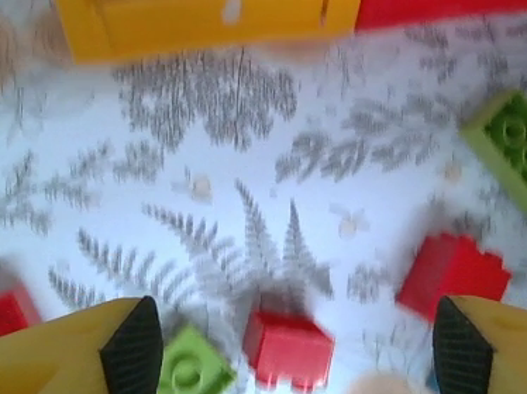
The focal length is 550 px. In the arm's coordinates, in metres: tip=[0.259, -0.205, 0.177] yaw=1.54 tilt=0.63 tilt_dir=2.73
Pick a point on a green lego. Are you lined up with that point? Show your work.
Green lego: pixel (509, 135)
Going straight down, the gripper lands at: (201, 242)
Gap right in the image ≈ 0.151 m
Gap up in the image ≈ 0.049 m
Image right, in the arm's axes = (cos(yaw), sin(yaw)) = (cos(1.54), sin(1.54)) = (0.031, 1.000)
Image up, in the arm's axes = (-sin(yaw), cos(yaw)) = (-1.000, 0.031)
Move = gap right * image right + gap up * image up = 0.151 * (0.031, 1.000) + 0.049 * (-1.000, 0.031) = (-0.044, 0.153) m
Goal = tip + move = (0.259, -0.205) + (-0.044, 0.153) = (0.215, -0.052) m
Distance to move = sqrt((-0.044)^2 + 0.153^2) = 0.159 m
Lined up (within 0.02 m)? 0.159 >= 0.02, so no
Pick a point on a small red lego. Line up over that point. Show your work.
Small red lego: pixel (448, 265)
Going straight down, the gripper lands at: (201, 242)
Gap right in the image ≈ 0.106 m
Gap up in the image ≈ -0.011 m
Image right, in the arm's axes = (cos(yaw), sin(yaw)) = (cos(1.54), sin(1.54)) = (0.031, 1.000)
Image up, in the arm's axes = (-sin(yaw), cos(yaw)) = (-1.000, 0.031)
Move = gap right * image right + gap up * image up = 0.106 * (0.031, 1.000) + (-0.011) * (-1.000, 0.031) = (0.014, 0.106) m
Goal = tip + move = (0.259, -0.205) + (0.014, 0.106) = (0.273, -0.099) m
Distance to move = sqrt(0.014^2 + 0.106^2) = 0.107 m
Already lined up (within 0.02 m)? 0.107 >= 0.02, so no
